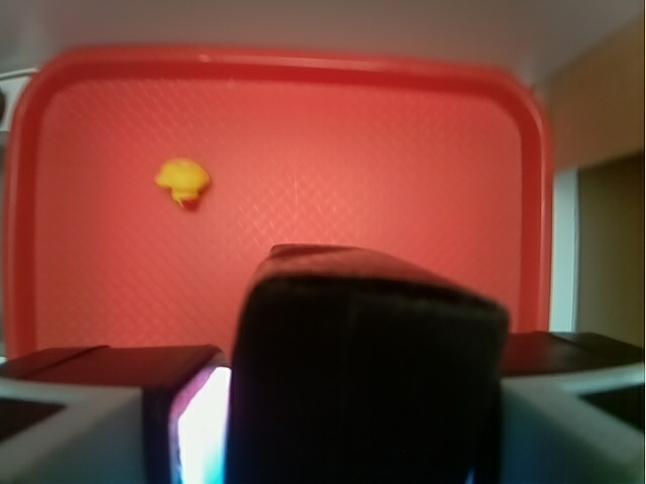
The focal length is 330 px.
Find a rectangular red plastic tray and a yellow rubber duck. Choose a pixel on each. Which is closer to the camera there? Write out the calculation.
Rectangular red plastic tray: pixel (418, 161), depth ≈ 25.7 cm
Yellow rubber duck: pixel (180, 175), depth ≈ 22.3 cm
Depths: 22.3 < 25.7
Closer to the camera: yellow rubber duck
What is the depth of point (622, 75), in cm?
18.3
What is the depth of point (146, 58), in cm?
23.2
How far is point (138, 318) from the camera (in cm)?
24.1
